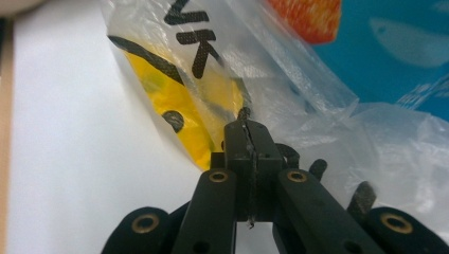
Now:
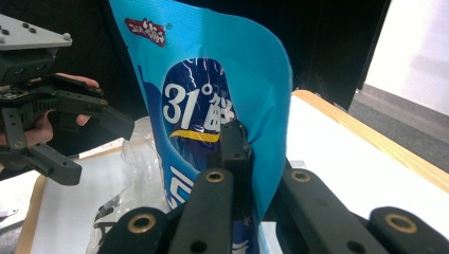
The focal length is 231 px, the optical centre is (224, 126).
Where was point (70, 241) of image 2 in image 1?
[70, 50]
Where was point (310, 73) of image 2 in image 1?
out of view
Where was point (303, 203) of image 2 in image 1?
on the gripper
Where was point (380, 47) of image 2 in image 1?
out of view
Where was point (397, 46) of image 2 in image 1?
out of view
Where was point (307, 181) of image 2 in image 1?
on the gripper
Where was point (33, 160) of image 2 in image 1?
out of view
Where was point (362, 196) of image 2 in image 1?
out of view
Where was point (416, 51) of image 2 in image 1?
out of view
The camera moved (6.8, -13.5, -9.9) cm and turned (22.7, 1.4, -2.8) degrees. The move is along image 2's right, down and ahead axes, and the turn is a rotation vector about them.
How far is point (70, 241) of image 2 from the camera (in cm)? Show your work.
Match in image 1: (70, 50)
Lens distortion: small
With the camera's turn undone = (70, 50) rotated by (-22.7, -1.4, 2.8) degrees = (72, 136)
Disparity in y = 136 - 241 = -105 px
Pixels from centre = 136 - 126 = 10 px
Depth = (focal length × move down - pixels from centre × move ahead) / disparity = (231 × (-13.5) - 10 × (-9.9)) / (-105) = (-3118.5 - (-99)) / (-105) = -3019.5 / (-105) = 28.8 cm
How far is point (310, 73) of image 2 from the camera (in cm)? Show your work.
Match in image 1: out of view, so can't triangulate
Depth by eye ≈ 139.4 cm
